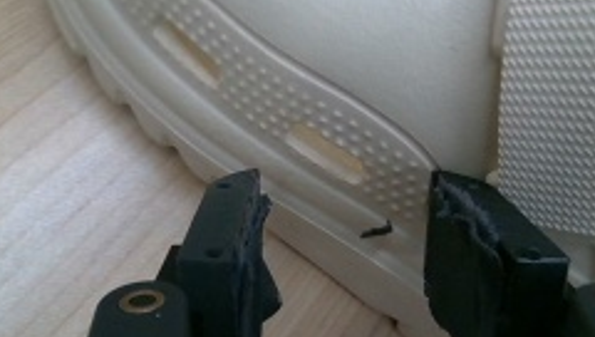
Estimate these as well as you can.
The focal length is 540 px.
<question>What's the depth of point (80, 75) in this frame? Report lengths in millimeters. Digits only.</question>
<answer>145</answer>
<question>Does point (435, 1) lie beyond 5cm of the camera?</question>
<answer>Yes</answer>
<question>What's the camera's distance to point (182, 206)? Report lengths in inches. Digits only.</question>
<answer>5.6</answer>
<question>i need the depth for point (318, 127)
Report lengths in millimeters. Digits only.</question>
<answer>109</answer>
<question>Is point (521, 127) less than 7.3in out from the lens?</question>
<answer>Yes</answer>
